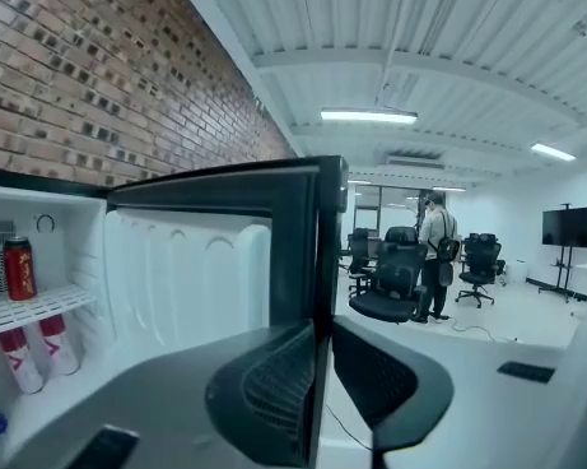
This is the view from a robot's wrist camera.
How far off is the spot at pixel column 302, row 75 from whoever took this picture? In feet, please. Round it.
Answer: The spot at pixel column 302, row 75 sits about 6 ft away.
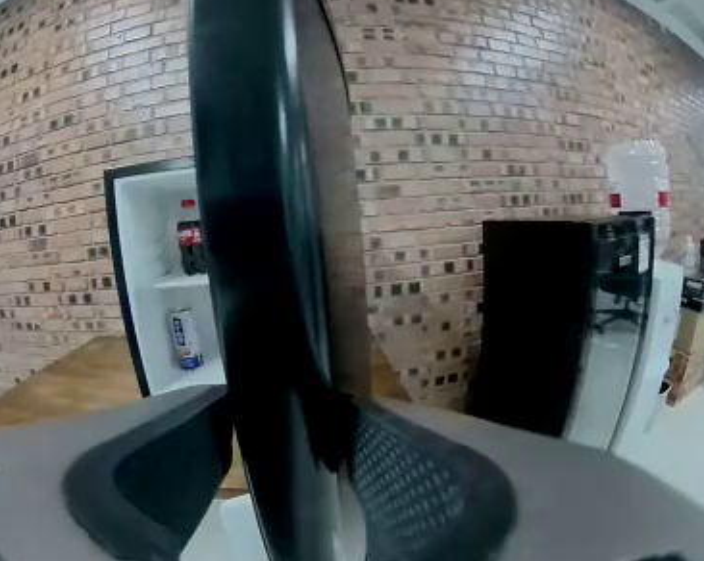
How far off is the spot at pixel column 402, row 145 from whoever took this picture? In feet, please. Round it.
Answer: The spot at pixel column 402, row 145 sits about 3 ft away.
